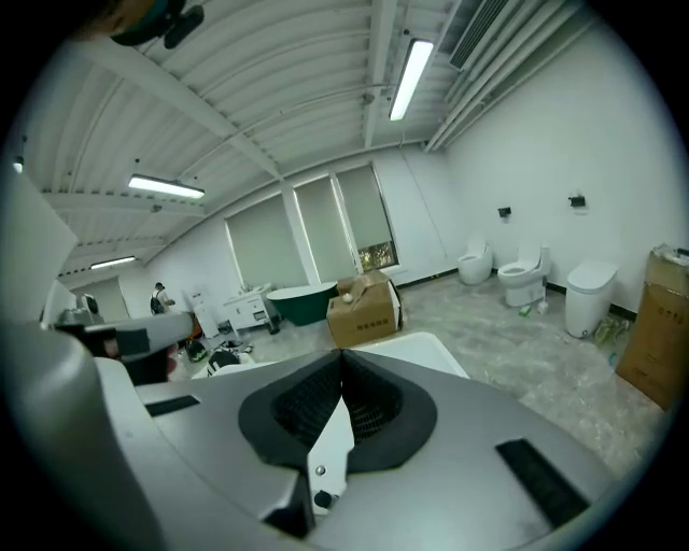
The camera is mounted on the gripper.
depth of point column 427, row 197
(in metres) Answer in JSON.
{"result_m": 2.64}
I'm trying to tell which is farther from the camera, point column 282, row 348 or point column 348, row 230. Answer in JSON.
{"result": "point column 348, row 230"}
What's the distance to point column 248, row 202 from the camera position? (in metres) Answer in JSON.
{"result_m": 2.85}
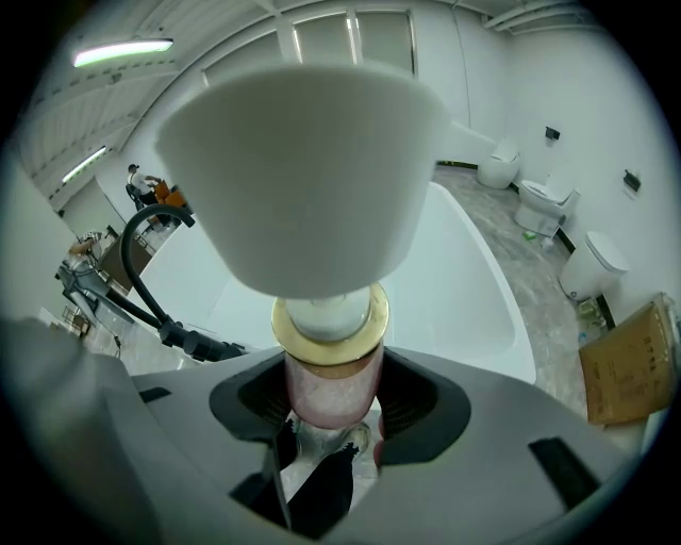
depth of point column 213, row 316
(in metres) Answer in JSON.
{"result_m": 0.73}
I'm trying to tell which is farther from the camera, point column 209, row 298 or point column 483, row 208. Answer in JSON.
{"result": "point column 483, row 208"}
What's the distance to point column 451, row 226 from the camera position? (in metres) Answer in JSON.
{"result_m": 0.41}
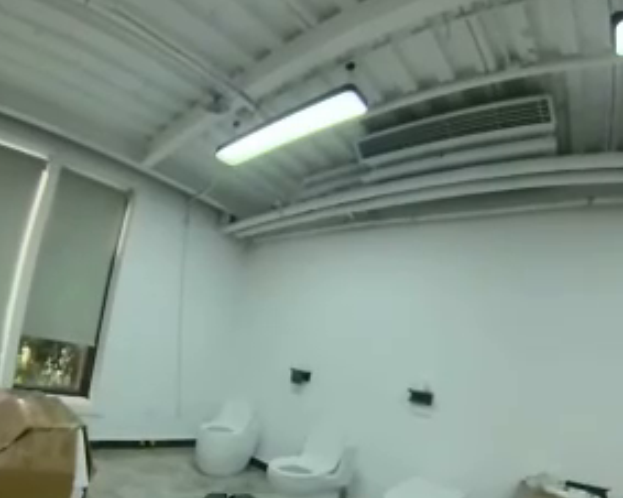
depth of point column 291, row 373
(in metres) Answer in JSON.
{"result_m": 2.88}
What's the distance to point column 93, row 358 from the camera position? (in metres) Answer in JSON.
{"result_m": 2.35}
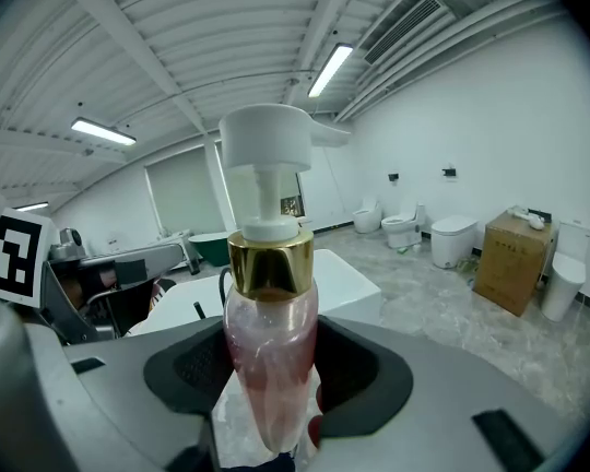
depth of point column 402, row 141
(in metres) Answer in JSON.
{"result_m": 2.27}
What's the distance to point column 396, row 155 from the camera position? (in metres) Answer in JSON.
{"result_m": 2.51}
